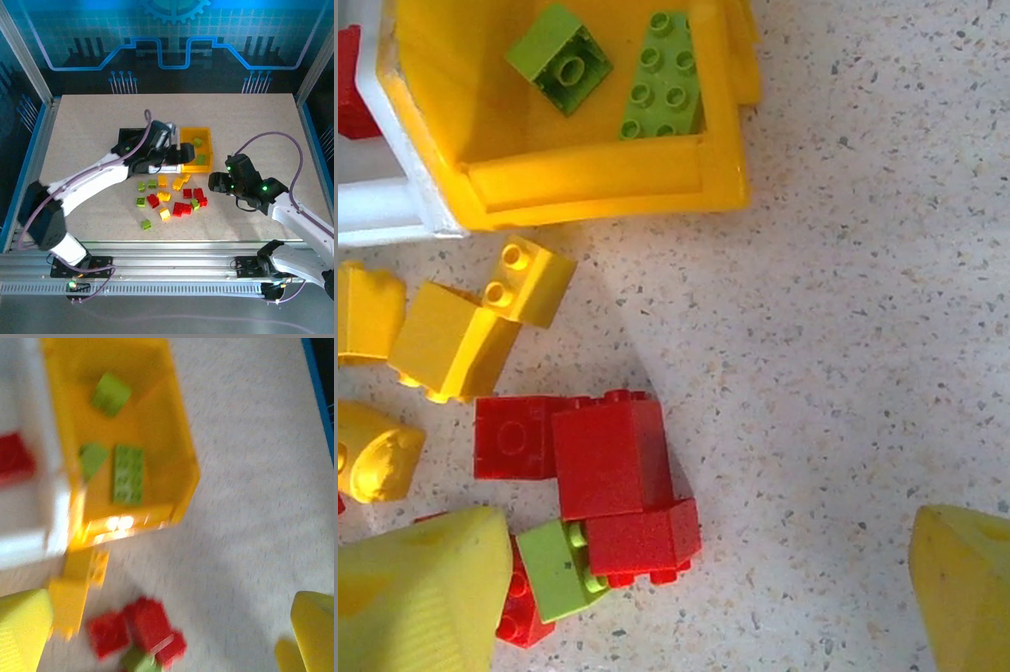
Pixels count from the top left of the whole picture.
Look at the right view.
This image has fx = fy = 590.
Say how far the tool tip is from the red bricks at (612, 455). Use inches. Round it. Number only.
5
Say how far the tool tip is from the green brick at (557, 567). Use inches. Round it. Number only.
5
Say how far the tool tip is from the yellow bricks at (452, 340). Use inches. Round it. Number only.
7
Say how far the tool tip is from the red lego at (338, 81). Use inches. Round it. Number only.
11
